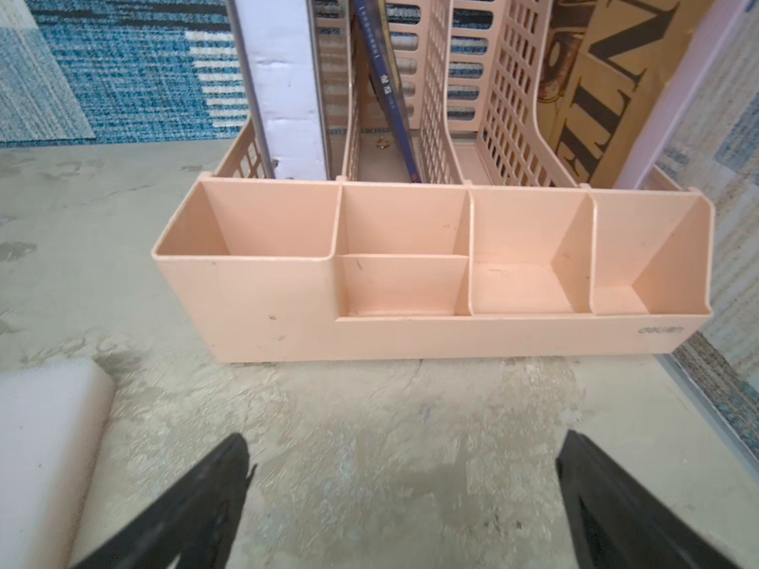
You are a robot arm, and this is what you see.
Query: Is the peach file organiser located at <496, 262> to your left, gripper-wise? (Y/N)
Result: N
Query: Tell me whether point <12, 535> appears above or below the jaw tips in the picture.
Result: below
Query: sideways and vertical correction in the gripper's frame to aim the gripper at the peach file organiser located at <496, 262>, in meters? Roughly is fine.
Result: 0.07 to the right, 0.02 down
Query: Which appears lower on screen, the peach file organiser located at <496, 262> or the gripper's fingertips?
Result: the gripper's fingertips
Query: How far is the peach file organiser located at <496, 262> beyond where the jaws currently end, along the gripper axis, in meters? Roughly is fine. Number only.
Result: 0.17
